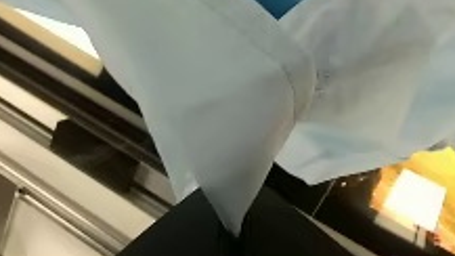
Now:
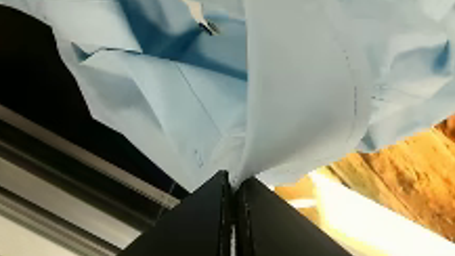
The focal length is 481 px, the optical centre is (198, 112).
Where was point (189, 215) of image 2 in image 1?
on the gripper
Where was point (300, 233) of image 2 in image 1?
on the gripper
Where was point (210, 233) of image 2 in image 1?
on the gripper
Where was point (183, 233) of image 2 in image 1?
on the gripper
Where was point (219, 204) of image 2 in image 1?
on the gripper
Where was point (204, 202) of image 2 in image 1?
on the gripper
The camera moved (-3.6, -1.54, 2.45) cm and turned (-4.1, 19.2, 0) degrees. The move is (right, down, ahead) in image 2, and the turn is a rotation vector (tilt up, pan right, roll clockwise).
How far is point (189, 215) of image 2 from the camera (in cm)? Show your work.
Same point in image 1: it moves with the camera, so can't triangulate
Depth by eye ~ 12.5 cm
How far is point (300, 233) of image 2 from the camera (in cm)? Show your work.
Same point in image 1: it moves with the camera, so can't triangulate
Depth by eye ~ 11.5 cm
